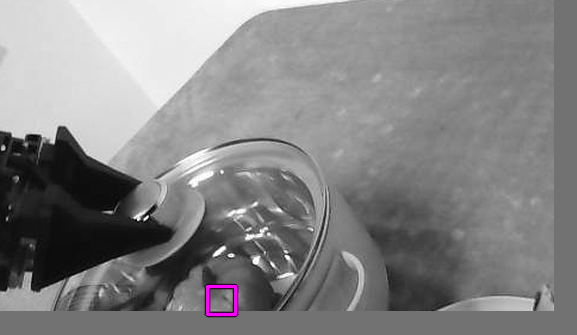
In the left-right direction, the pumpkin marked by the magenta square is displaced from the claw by 96 mm left.
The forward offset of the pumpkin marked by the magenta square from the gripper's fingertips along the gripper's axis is 239 mm.
